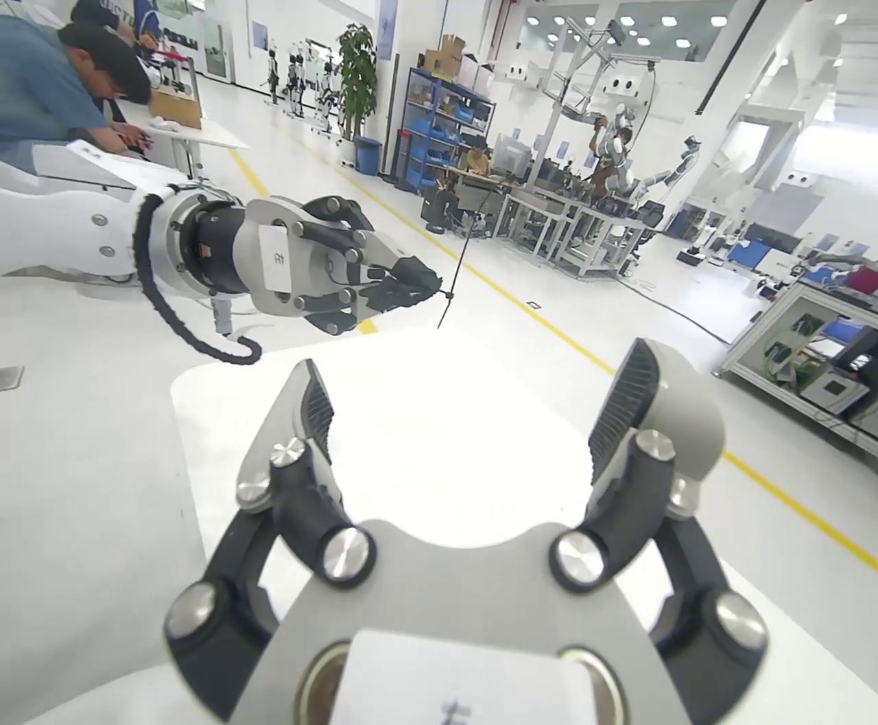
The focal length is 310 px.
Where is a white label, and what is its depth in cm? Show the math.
Location: (272, 237)
Edge pixels: (272, 226), (279, 291)
Apparent size = sqrt((279 - 272)**2 + (291 - 226)**2) = 65 px
True size ~ 3.8 cm
Distance from the camera = focal length * true size / apparent size = 310 * 3.8 / 65 = 18.1 cm
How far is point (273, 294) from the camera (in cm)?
19.4
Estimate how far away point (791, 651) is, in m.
0.416
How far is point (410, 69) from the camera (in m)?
4.260
